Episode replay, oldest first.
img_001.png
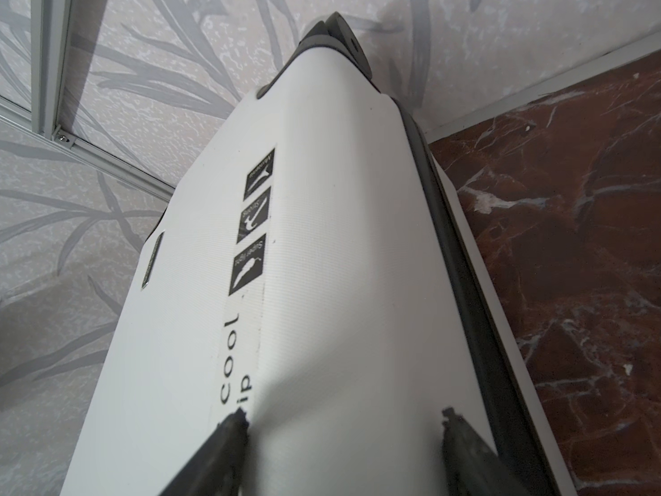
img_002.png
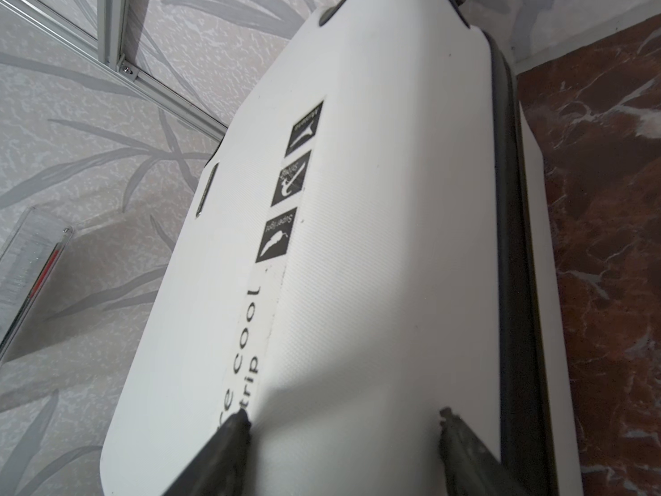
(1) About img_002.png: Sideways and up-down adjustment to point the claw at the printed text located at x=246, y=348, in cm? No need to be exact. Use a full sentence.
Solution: The offset is 3 centimeters to the left and 1 centimeter up.
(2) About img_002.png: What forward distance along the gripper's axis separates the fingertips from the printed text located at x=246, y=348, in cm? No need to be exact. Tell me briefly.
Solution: 3 centimeters from the fingertips.
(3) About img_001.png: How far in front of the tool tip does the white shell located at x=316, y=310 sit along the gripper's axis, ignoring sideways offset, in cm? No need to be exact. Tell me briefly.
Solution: About 2 centimeters.
